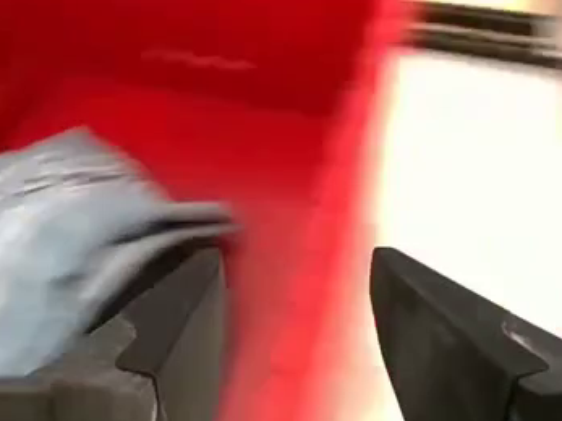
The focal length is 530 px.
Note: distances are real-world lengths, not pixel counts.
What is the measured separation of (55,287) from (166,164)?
0.23 metres

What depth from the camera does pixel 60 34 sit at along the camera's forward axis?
572 mm

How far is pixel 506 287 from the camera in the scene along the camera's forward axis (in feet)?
1.62

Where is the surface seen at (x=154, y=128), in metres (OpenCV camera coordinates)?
(-0.141, -0.091, 0.573)

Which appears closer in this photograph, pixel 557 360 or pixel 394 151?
pixel 557 360

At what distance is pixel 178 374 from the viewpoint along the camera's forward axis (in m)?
0.07

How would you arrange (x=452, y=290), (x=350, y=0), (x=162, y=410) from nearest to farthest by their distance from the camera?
(x=162, y=410) < (x=452, y=290) < (x=350, y=0)

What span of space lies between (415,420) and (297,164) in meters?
0.46

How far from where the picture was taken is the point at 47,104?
60.5 centimetres

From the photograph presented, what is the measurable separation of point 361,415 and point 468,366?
0.40 meters

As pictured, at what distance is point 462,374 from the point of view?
0.236 ft

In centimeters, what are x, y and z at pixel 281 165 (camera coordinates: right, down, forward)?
(-0.1, -4.6, 53.5)

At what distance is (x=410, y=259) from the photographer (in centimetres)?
10.2

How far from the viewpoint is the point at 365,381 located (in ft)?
1.50

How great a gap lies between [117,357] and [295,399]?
0.703 ft

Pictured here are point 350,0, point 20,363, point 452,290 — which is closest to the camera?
point 452,290

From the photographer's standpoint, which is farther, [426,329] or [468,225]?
[468,225]

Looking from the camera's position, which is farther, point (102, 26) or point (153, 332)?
point (102, 26)

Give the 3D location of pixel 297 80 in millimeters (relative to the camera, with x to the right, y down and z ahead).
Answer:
(15, -133, 531)

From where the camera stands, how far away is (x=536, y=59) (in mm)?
643

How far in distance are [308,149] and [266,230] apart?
10.3cm

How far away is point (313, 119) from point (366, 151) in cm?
23.6

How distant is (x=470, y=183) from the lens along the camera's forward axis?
0.56 m
